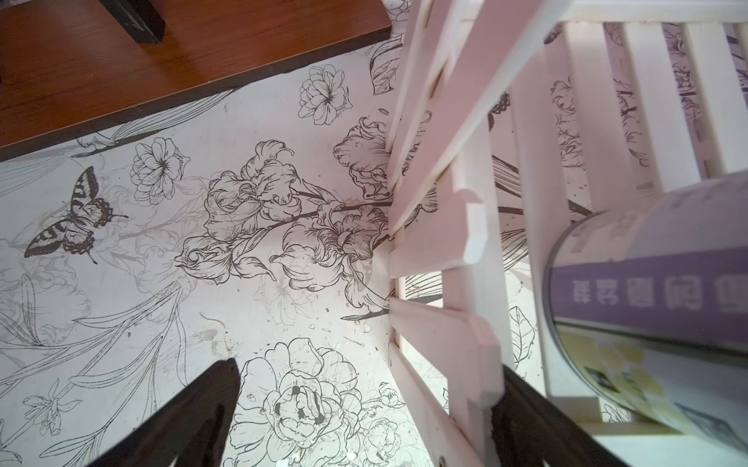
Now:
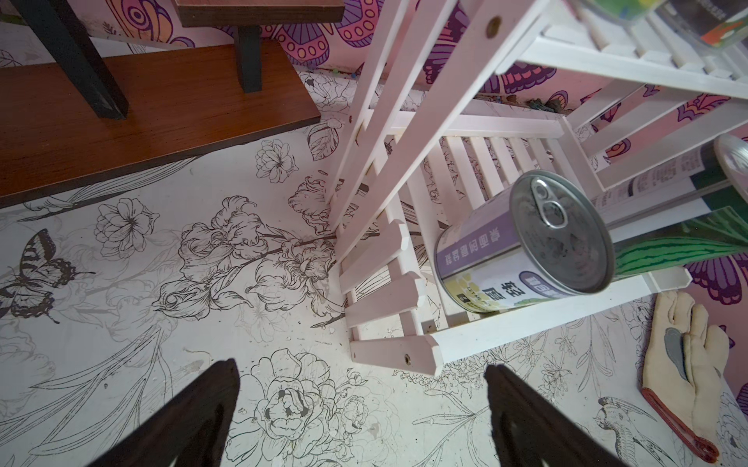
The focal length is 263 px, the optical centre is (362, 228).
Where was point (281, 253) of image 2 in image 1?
[316, 219]
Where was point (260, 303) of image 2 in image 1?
[284, 277]
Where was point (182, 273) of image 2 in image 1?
[206, 228]
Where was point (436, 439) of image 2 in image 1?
out of view
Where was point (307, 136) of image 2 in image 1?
[371, 60]
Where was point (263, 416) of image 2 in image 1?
[273, 410]
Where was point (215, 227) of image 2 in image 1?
[245, 177]
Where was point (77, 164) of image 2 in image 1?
[115, 97]
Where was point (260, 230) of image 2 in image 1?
[294, 186]
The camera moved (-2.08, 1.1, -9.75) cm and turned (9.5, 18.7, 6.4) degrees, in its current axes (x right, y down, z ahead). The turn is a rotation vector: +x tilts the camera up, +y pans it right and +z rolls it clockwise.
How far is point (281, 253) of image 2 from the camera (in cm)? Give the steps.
In image 1: (316, 219)
Lens distortion: small
With the camera's turn undone = (316, 219) rotated by (-9.5, -18.7, -6.4) degrees = (219, 276)
Disparity in x = 219 − 281 = -62 px
Pixels from centre = 219 − 362 = -143 px
Depth = (focal length × move right − pixels from centre × move ahead) ÷ disparity = (263 × (-2.08) − (-143) × (-9.75)) ÷ (-62) = (-547.04 − 1394.25) ÷ (-62) = -1941.29 ÷ (-62) = 31.3 cm
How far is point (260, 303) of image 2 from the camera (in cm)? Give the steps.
In image 1: (284, 277)
Lens distortion: small
With the camera's turn undone = (284, 277) rotated by (-9.5, -18.7, -6.4) degrees = (179, 354)
Disparity in x = 179 − 260 = -81 px
Pixels from centre = 179 − 362 = -183 px
Depth = (focal length × move right − pixels from centre × move ahead) ÷ disparity = (263 × (-2.08) − (-183) × (-9.75)) ÷ (-81) = (-547.04 − 1784.25) ÷ (-81) = -2331.29 ÷ (-81) = 28.8 cm
